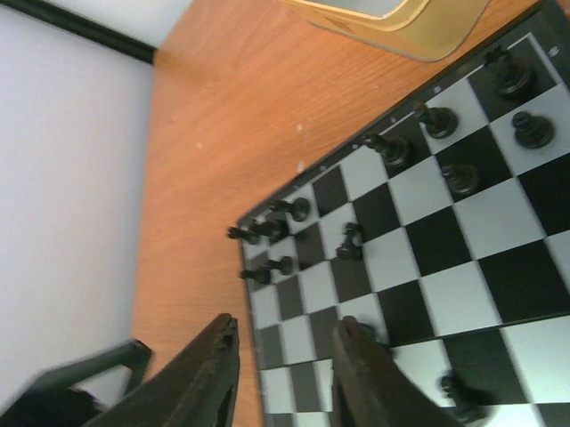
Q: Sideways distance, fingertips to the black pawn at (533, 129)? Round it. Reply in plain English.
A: The lateral move that lines the hand up with the black pawn at (533, 129) is 11 cm to the right.
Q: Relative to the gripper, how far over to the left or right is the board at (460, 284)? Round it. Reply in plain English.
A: The lateral move that lines the hand up with the board is 9 cm to the right.
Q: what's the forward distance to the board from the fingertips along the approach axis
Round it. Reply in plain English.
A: Projected onto the approach axis, the distance from the fingertips to the board comes to 7 cm.
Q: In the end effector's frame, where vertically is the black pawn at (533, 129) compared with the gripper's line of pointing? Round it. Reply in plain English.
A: For the arm to point straight at the black pawn at (533, 129), its up/down shift in the gripper's own frame is 3 cm up.
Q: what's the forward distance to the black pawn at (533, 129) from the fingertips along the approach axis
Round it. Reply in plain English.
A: For the fingertips to be even with the black pawn at (533, 129), the arm must advance 8 cm.
